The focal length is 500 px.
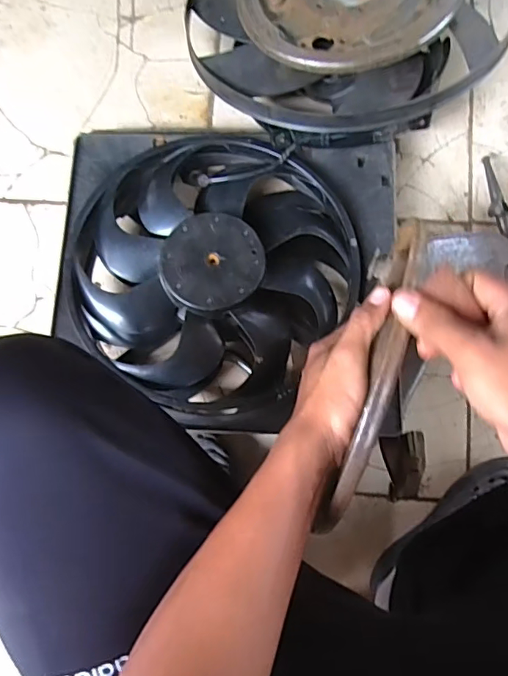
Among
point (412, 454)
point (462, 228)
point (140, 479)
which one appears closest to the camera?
point (140, 479)

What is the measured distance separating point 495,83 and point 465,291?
22.86 inches

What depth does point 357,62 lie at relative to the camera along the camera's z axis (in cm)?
62.0

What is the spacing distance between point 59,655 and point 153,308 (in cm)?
43.7

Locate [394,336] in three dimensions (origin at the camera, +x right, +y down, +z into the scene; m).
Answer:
(0.097, -0.001, 0.348)

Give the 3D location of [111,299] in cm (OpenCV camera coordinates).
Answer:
(-18.5, -5.0, 65.2)

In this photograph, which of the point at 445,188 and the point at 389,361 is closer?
the point at 389,361

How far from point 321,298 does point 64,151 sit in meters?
0.45

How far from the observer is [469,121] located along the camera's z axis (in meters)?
0.75

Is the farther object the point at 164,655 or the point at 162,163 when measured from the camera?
the point at 162,163

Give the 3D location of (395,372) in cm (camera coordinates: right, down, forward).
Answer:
(9.7, 2.3, 34.5)

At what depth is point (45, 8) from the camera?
77.5 centimetres

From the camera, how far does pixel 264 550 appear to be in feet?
1.07

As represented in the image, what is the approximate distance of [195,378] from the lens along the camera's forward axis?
2.091 feet

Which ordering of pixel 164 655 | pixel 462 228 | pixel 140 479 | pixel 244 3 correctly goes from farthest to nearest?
1. pixel 462 228
2. pixel 244 3
3. pixel 140 479
4. pixel 164 655

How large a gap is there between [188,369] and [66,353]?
0.31 metres

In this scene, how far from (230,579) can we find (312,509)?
0.08 m

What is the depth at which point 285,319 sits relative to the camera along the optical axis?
709 millimetres

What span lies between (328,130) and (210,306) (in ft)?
0.91

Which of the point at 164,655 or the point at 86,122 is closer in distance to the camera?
the point at 164,655

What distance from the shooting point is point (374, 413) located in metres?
0.35

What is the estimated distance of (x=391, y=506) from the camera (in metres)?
0.69

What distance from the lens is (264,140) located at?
27.17 inches
